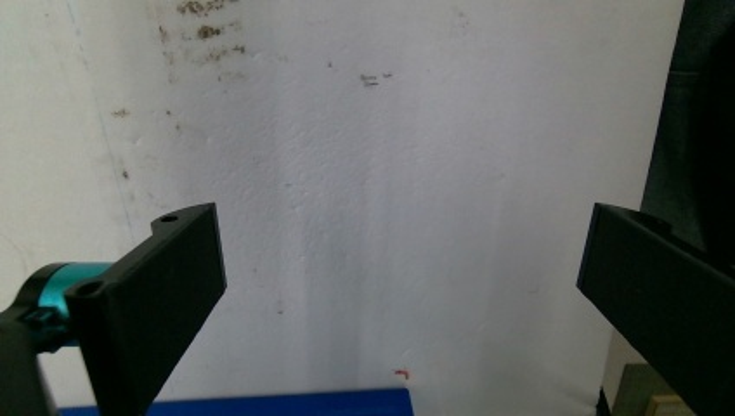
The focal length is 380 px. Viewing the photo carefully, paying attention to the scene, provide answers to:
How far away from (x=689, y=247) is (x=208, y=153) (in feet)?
0.65

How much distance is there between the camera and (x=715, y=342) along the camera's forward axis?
2.50 inches

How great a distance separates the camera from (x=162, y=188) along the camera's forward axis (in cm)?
20.2

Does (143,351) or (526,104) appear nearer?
(143,351)

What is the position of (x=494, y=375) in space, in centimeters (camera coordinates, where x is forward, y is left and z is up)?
(26.0, -8.8, -11.6)

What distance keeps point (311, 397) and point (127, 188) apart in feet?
0.56

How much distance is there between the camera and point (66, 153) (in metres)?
0.19

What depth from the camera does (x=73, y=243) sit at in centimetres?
20.9

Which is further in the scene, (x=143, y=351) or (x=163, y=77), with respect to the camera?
(x=163, y=77)

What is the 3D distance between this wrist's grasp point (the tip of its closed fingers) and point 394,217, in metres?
0.11

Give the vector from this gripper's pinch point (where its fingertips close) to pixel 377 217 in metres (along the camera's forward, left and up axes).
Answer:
(0.105, 0.005, -0.003)

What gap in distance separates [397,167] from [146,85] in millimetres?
134

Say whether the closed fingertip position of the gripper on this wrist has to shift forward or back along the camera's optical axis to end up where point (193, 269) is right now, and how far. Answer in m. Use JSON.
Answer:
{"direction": "back", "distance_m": 0.030}

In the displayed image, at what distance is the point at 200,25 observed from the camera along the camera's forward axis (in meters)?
0.18

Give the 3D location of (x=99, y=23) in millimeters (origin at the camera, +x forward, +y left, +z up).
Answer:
(176, 126, 87)

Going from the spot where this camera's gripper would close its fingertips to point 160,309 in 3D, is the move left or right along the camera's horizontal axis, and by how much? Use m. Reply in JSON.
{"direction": "left", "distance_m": 0.048}

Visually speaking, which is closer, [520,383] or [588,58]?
[588,58]

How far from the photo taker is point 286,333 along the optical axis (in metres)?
0.24

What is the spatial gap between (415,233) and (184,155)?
0.13m

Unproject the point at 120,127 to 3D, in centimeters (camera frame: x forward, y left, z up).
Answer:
(19.1, 12.6, 4.1)

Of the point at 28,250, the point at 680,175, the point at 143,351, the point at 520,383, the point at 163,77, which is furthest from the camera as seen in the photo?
the point at 680,175

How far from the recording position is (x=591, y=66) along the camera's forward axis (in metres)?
0.20

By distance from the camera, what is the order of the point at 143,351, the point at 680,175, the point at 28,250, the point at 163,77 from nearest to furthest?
the point at 143,351, the point at 163,77, the point at 28,250, the point at 680,175

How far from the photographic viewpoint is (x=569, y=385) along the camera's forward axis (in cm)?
26.8

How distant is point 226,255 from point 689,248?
0.21 metres

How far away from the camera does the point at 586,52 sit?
0.20 metres

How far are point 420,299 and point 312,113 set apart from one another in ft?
0.42
